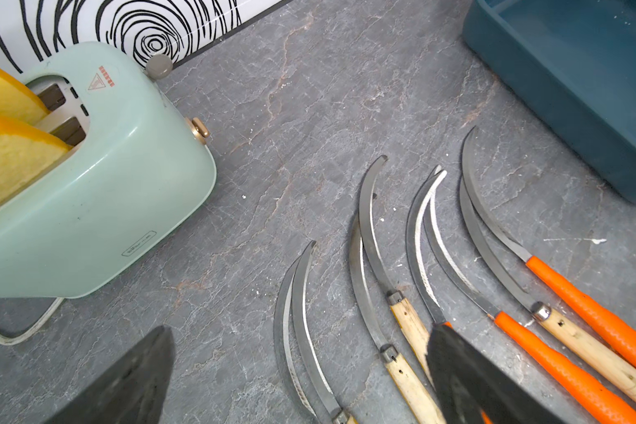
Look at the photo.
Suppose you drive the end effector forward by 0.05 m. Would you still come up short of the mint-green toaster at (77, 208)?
yes
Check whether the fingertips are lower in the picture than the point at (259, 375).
no
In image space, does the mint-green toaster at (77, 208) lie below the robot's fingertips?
no
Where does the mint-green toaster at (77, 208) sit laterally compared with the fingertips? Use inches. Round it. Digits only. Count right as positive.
-7
